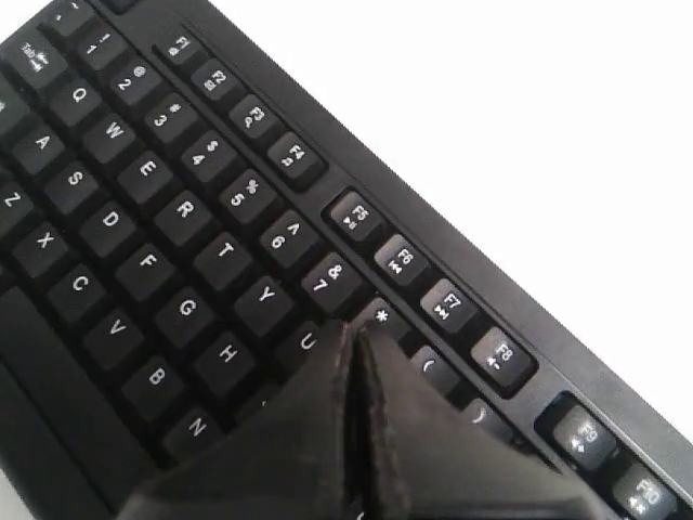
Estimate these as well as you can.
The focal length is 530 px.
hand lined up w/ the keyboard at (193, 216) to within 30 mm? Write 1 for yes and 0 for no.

0

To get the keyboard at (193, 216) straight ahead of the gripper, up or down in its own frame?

up

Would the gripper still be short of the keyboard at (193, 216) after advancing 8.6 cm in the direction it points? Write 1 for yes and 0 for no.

0

